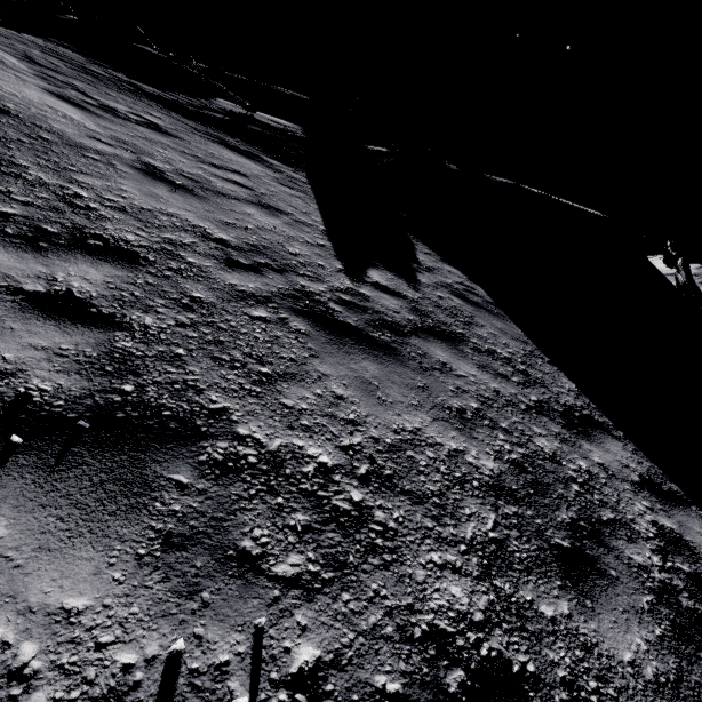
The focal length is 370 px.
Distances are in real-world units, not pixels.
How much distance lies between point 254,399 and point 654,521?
12.6 feet

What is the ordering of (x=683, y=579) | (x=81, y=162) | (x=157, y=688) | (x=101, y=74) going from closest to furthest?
(x=157, y=688)
(x=683, y=579)
(x=81, y=162)
(x=101, y=74)

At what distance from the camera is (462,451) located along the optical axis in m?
3.10

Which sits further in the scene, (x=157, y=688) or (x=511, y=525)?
(x=511, y=525)

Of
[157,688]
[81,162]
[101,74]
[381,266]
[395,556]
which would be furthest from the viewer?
[101,74]

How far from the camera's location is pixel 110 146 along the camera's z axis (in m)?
5.98

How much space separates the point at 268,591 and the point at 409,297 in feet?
15.9

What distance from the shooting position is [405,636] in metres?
1.72

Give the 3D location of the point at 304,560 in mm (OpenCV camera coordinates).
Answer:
(-231, 1038, 1803)

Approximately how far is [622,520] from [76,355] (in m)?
4.47

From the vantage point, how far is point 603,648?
82.9 inches

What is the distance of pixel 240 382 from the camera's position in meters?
2.65

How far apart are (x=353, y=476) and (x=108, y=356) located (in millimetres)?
1768

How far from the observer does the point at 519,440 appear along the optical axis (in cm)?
365

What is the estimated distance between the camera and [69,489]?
5.32 feet

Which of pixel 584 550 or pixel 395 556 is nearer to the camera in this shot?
pixel 395 556

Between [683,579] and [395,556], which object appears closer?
[395,556]

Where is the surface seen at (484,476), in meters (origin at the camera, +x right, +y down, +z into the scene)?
(1.07, 1.01, 2.95)

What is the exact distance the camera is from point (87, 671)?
1.20 m

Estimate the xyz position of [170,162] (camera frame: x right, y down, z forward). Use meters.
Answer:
(-3.35, -3.49, 6.76)

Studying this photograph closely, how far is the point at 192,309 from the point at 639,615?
3957 mm

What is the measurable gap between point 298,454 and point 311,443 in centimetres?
15

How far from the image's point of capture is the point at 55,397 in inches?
77.0
